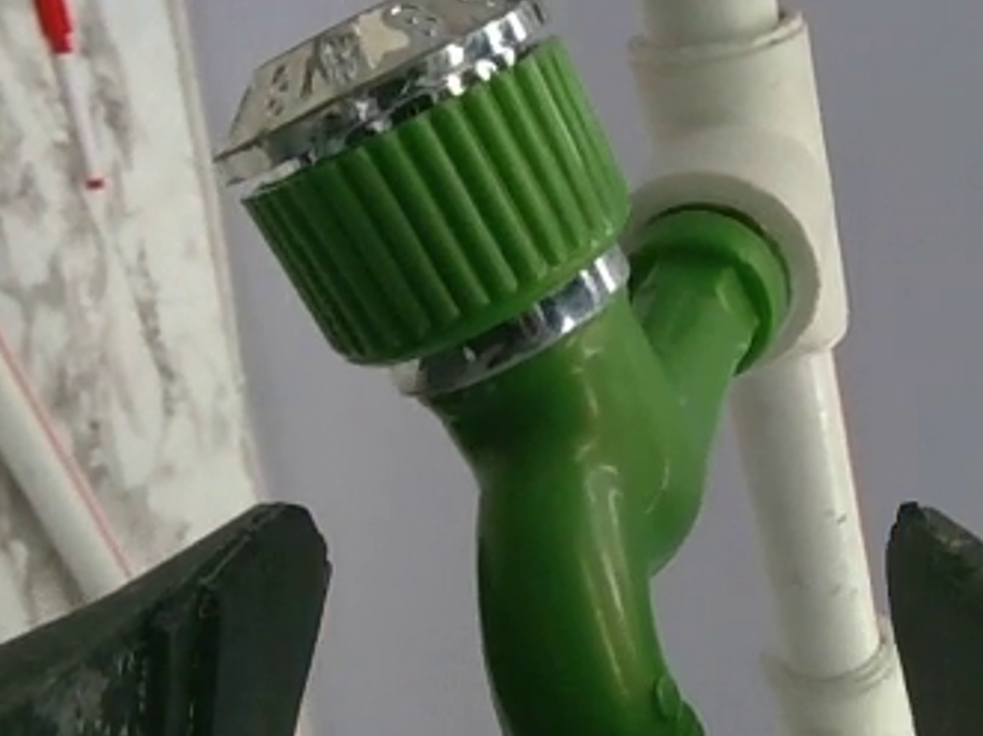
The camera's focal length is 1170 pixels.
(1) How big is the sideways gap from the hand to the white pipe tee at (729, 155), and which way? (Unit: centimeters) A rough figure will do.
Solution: Right 2 centimeters.
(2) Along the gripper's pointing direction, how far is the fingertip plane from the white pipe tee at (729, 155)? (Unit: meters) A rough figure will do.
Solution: Around 0.06 meters.
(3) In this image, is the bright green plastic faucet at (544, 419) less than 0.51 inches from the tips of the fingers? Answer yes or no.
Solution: No.
